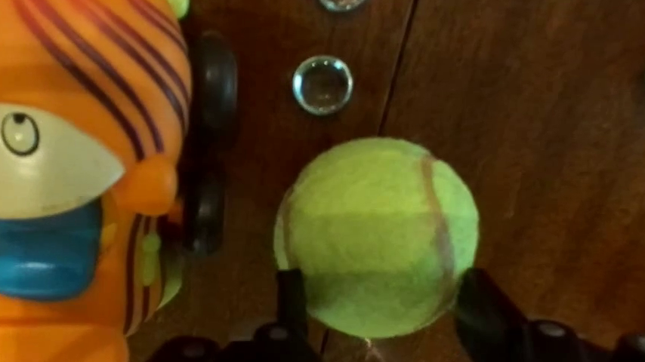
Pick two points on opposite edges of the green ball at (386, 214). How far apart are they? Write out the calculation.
Real size ≈ 5.7 cm
Edges: (327, 325), (422, 147)
Size in the image = √((422 − 327)² + (325 − 147)²) = 202 px
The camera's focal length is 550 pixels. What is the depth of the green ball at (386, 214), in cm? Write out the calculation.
Depth = focal length × real size / size in the image = 550 × 5.7 / 202 = 15.5 cm
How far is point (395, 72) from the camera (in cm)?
18.3
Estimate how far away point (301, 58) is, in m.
0.18
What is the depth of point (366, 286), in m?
0.15
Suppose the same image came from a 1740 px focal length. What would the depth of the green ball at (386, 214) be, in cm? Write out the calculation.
Depth = focal length × real size / size in the image = 1740 × 5.7 / 202 = 49.1 cm
